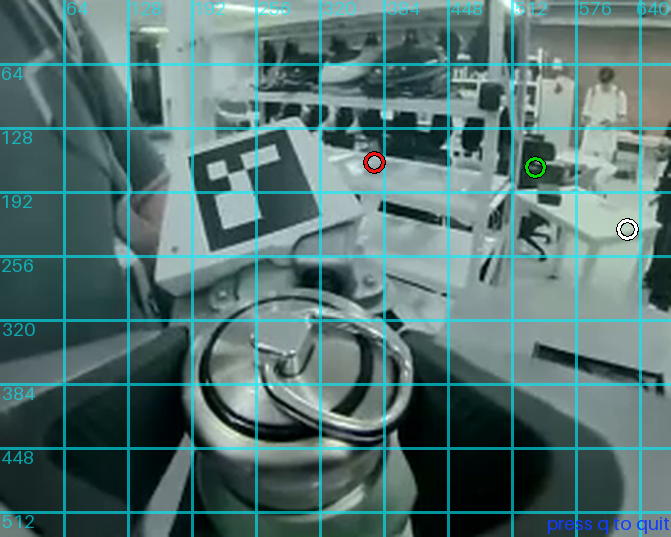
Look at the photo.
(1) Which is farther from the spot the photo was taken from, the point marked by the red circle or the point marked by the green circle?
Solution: The point marked by the green circle.
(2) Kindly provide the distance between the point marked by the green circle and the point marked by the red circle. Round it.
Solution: 1.4 metres.
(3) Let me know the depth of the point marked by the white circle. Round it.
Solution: 2.0 metres.
